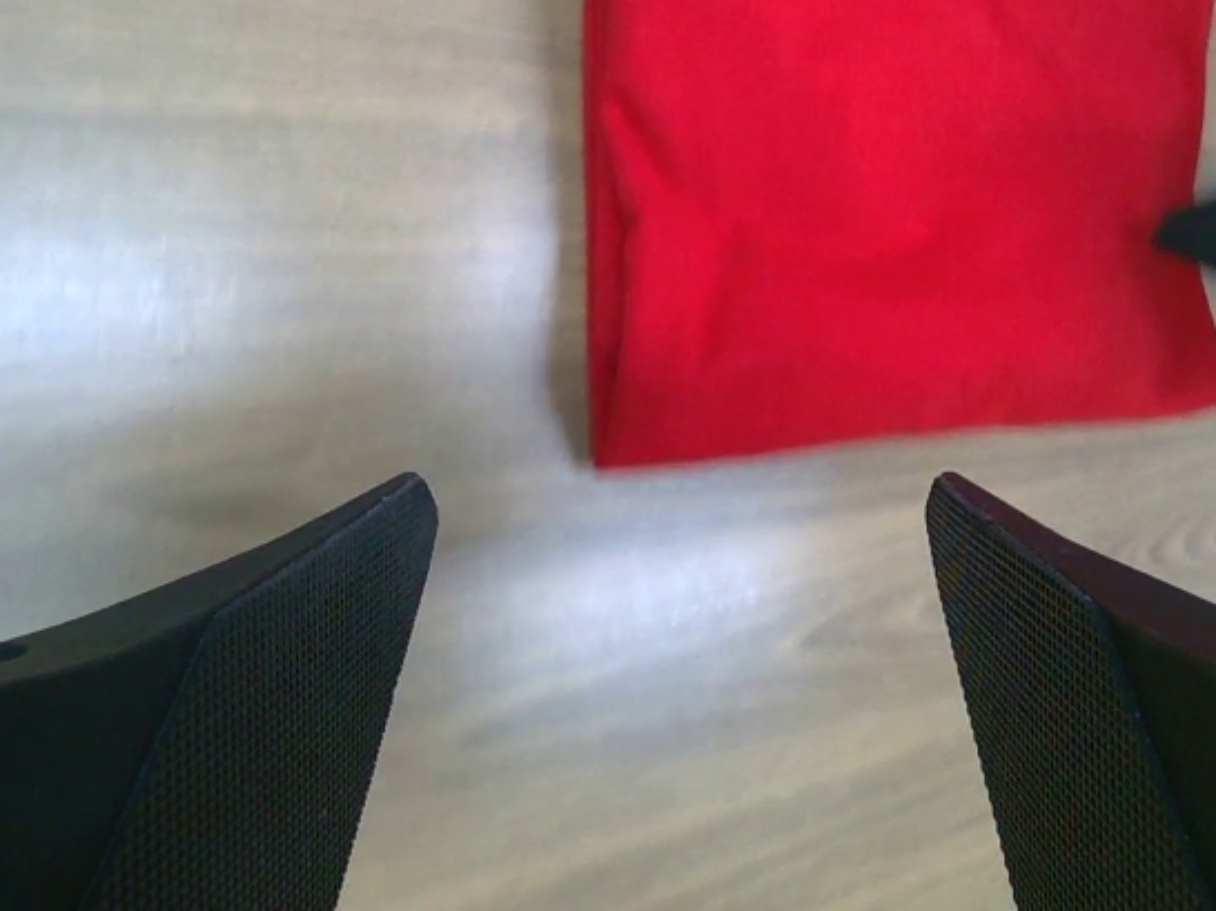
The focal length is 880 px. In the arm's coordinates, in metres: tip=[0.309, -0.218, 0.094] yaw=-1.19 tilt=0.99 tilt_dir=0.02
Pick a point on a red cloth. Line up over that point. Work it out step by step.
Red cloth: at (896, 74)
Going straight down, the gripper lands at: (539, 469)
Offset right in the picture ≈ 0.090 m
Offset up in the picture ≈ 0.106 m
Picture right, in the arm's axes = (cos(yaw), sin(yaw)) = (cos(-1.19), sin(-1.19)) = (0.372, -0.928)
Picture up, in the arm's axes = (-sin(yaw), cos(yaw)) = (0.928, 0.372)
Move = offset right × picture right + offset up × picture up = 0.090 × (0.372, -0.928) + 0.106 × (0.928, 0.372) = (0.132, -0.044) m
Goal = tip + move = (0.309, -0.218) + (0.132, -0.044) = (0.441, -0.262) m
Length of the move = √(0.132² + (-0.044)²) = 0.139 m
Lined up to begin with (within 0.02 m)? 0.139 ≥ 0.02, so no
